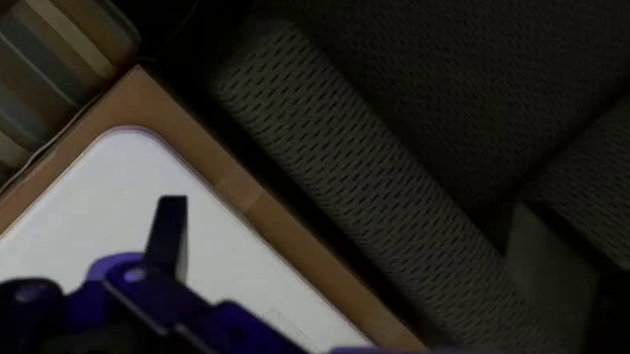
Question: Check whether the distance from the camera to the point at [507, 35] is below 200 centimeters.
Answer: Yes.

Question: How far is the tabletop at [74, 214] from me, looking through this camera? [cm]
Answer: 59 centimeters.

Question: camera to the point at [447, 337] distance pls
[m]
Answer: 0.78 meters.

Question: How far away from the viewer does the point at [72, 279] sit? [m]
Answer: 0.61 meters.

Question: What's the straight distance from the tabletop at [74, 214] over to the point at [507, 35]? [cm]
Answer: 67 centimeters.

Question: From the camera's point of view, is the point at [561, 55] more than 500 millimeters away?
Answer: Yes.

